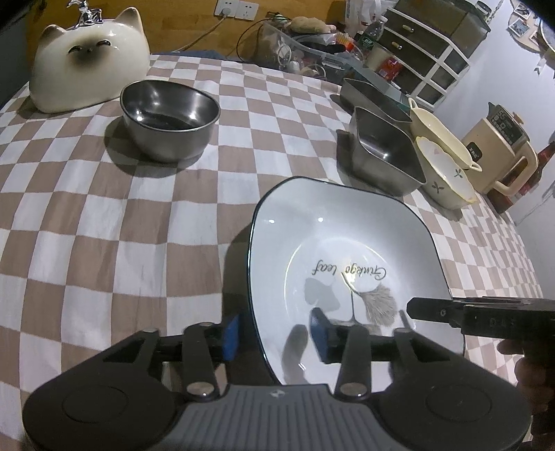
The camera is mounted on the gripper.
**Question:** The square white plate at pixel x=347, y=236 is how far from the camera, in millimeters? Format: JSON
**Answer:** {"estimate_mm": 233}

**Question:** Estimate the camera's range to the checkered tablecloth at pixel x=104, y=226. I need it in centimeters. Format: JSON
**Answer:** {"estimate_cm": 16.5}

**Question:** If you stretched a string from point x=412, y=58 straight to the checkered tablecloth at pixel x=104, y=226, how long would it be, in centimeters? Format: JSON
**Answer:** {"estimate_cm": 100.4}

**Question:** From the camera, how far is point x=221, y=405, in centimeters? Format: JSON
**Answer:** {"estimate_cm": 5.4}

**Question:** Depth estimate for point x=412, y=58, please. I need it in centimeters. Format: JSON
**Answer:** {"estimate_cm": 61.4}

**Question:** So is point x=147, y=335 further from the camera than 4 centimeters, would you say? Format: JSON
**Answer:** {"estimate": true}

